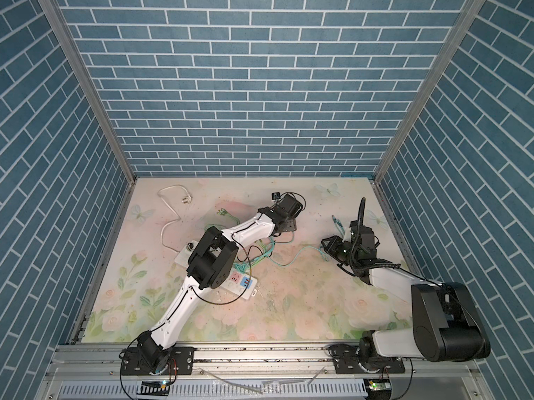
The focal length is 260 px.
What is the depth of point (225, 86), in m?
0.934
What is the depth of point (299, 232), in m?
1.038
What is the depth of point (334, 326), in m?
0.820
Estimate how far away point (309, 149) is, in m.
1.154
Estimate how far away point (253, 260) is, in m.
0.954
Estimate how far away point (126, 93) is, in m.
0.964
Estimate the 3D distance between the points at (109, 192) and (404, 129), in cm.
124.7
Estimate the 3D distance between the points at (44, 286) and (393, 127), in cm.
135.0
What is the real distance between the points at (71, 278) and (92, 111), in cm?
60.0
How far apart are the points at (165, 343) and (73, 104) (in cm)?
80.6
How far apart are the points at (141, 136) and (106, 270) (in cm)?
55.6
